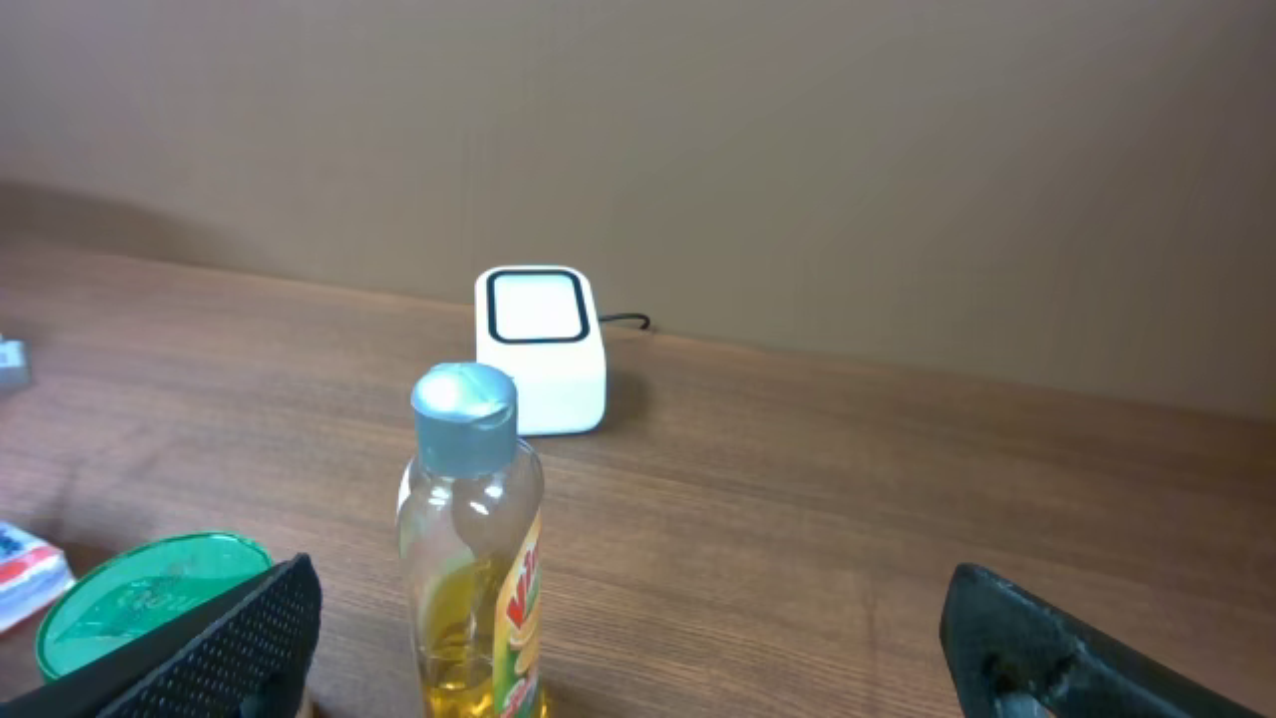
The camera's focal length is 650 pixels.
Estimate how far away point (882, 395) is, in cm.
55.2
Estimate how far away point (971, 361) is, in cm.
59.5
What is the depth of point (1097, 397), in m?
0.575
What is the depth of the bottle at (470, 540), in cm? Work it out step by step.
Physical size ≈ 4.3 cm
Edges: (399, 542), (537, 539)
Apparent size = √((537 − 399)² + (542 − 539)²) = 138 px
Depth = focal length × physical size ÷ apparent size = 650 × 4.3 ÷ 138 = 20.3 cm
